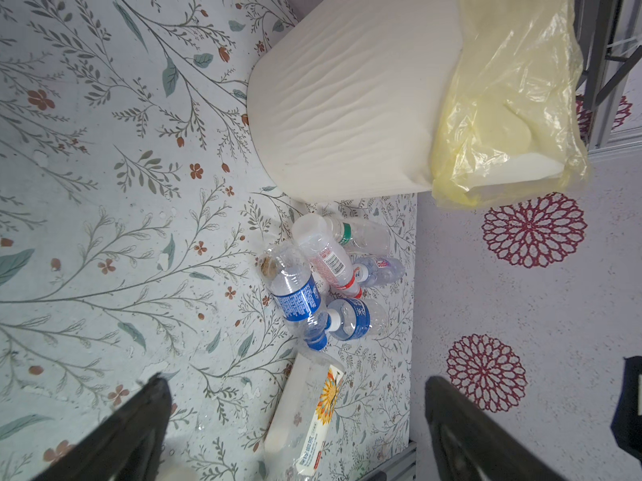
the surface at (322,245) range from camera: 37 cm.
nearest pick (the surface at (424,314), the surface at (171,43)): The surface at (171,43).
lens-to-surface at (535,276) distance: 72 cm.
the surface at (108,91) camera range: 22 cm.
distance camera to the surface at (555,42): 17 cm.
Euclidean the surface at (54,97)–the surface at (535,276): 93 cm.
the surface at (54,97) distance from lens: 20 cm.
